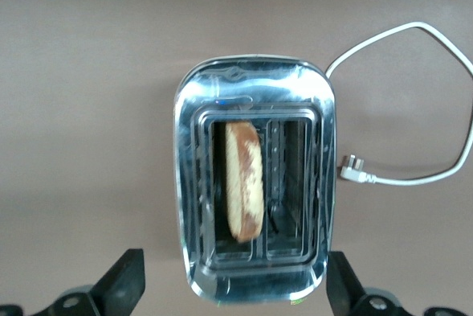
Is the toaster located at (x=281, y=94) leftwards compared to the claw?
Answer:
nope
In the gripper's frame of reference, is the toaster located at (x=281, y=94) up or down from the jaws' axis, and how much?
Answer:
up by 3.6 inches
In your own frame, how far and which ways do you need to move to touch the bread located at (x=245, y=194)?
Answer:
right by 0.0 inches; up by 0.4 inches; forward by 3.5 inches
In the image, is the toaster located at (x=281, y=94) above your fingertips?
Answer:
yep
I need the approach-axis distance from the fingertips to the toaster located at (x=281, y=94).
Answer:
5.2 inches
